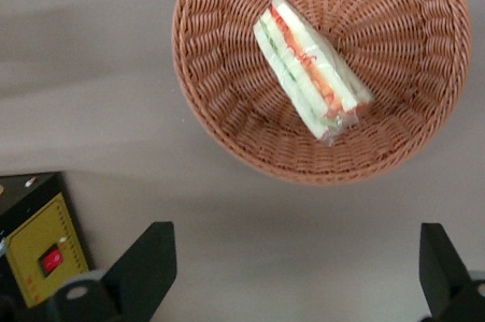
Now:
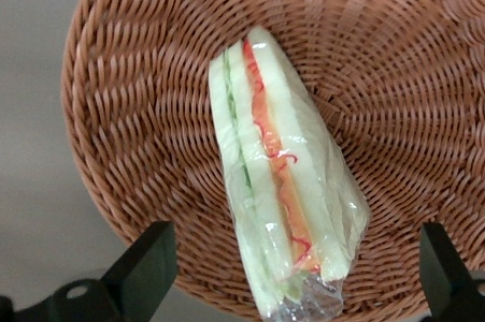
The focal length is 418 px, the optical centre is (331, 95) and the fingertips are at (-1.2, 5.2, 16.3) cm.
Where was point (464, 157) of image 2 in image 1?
[422, 48]
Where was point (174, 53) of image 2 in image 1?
[229, 28]
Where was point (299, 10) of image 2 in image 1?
out of view
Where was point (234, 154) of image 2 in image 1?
[281, 67]
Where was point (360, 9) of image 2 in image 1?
out of view
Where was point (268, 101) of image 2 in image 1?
[292, 33]
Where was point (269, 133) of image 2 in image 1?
[297, 49]
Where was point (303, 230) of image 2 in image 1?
[328, 88]
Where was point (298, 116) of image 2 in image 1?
[311, 35]
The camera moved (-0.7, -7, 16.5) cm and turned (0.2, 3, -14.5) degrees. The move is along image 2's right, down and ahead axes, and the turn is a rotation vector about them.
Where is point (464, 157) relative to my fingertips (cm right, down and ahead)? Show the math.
In image 1: (422, 48)
Lens distortion: small
With the camera's turn undone = (422, 48) rotated by (-0.2, -3, 14.5) degrees = (408, 71)
Disparity in y = 71 - 157 = -86 px
Pixels from centre = 71 - 95 = -24 px
Depth = (focal length * move down - pixels from centre * move ahead) / disparity = (418 * (-7) - (-24) * 16.5) / (-86) = (-2926 - (-396)) / (-86) = -2530 / (-86) = 29.4 cm
Right of the camera = (x - centre x) * depth / focal length = (464 - 331) * 29.4 / 418 = 9.4 cm
Down from the camera = (y - centre y) * depth / focal length = (157 - 95) * 29.4 / 418 = 4.4 cm
From the fingertips = (right, down, depth) - fingertips = (9.4, 4.4, 29.4) - (-1.2, 5.2, 16.3) = (10.6, -0.8, 13.1) cm
If I closed now, would that point be between the fingertips? no
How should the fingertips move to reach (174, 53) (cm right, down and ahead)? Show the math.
In image 1: (229, 28)
Lens distortion: small
With the camera's turn undone = (229, 28) rotated by (-0.2, -3, 14.5) degrees = (226, 2)
Disparity in x = 226 - 174 = 52 px
Pixels from centre = 226 - 331 = -105 px
Depth = (focal length * move right - pixels from centre * move ahead) / disparity = (418 * (-0.7) - (-105) * 16.5) / 52 = (-292.6 - (-1732.5)) / 52 = 1439.9 / 52 = 27.7 cm
Right of the camera = (x - centre x) * depth / focal length = (174 - 331) * 27.7 / 418 = -10.4 cm
Down from the camera = (y - centre y) * depth / focal length = (53 - 95) * 27.7 / 418 = -2.8 cm
From the fingertips = (right, down, depth) - fingertips = (-10.4, -2.8, 27.7) - (-1.2, 5.2, 16.3) = (-9.2, -8.0, 11.4) cm
If I closed now, would that point be between the fingertips? no
